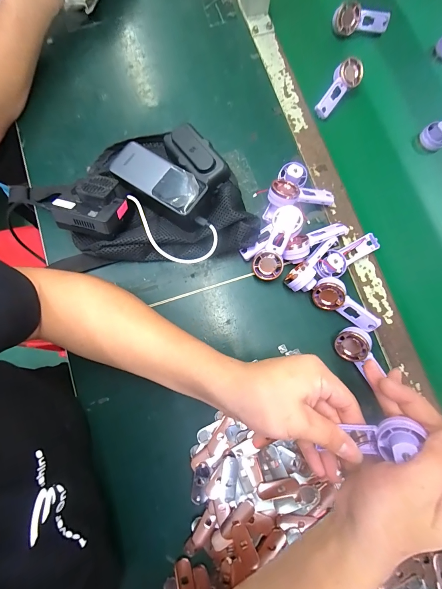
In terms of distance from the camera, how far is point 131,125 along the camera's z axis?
1.396 ft

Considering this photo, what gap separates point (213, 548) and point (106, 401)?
213 millimetres

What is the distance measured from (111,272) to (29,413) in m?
0.194

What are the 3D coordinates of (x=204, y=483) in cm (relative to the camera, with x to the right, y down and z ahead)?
(-2.0, 22.7, 32.9)

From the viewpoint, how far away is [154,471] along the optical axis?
0.336 meters

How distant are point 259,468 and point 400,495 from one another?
166 mm

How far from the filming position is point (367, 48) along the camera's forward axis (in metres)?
0.478

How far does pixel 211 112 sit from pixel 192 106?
33 mm

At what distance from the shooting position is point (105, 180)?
353 millimetres

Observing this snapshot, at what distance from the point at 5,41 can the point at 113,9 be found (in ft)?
0.633

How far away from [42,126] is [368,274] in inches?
20.61

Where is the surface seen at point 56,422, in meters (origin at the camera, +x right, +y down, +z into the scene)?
(-0.170, 0.132, 0.282)

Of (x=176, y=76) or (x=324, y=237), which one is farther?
(x=176, y=76)

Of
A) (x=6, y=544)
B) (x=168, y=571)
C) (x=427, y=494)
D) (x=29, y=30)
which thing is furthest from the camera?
(x=29, y=30)

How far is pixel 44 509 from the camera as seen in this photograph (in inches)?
8.24

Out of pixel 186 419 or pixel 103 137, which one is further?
pixel 103 137

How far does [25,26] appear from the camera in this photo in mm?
392

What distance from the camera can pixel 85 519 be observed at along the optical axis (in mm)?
260

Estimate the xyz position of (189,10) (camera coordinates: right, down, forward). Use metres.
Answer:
(-0.054, -0.480, 0.464)

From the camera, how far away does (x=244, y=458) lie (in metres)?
0.336

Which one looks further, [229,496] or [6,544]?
[229,496]

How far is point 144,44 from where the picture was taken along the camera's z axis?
1.471ft

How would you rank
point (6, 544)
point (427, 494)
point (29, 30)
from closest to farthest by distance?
point (6, 544) → point (427, 494) → point (29, 30)
